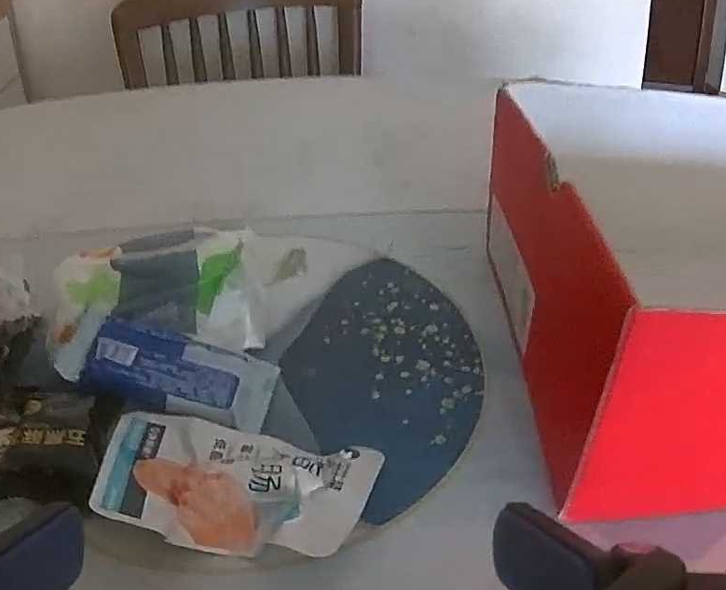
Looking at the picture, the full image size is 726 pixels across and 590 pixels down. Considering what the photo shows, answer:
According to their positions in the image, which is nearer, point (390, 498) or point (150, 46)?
point (390, 498)

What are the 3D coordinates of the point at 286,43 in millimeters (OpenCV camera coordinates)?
(-137, -480, 1256)

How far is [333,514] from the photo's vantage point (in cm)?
25.5

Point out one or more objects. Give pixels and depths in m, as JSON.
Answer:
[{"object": "sausage packet", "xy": [234, 486], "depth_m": 0.261}]

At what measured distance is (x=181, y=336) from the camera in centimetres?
33.1

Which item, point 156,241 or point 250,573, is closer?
point 250,573

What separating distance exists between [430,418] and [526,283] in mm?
81

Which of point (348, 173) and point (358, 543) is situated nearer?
point (358, 543)

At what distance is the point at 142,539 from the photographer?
0.257 m

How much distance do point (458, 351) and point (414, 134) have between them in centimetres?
28.2

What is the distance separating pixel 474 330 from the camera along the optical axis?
1.202ft

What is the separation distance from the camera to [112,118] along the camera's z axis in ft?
2.086

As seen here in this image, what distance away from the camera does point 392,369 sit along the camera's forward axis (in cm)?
34.2

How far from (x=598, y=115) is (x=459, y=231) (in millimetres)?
123

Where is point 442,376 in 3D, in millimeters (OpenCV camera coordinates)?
(39, 39, 339)

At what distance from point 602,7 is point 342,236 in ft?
3.679

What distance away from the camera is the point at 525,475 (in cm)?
28.6

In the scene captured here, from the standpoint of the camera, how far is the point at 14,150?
59.0 centimetres
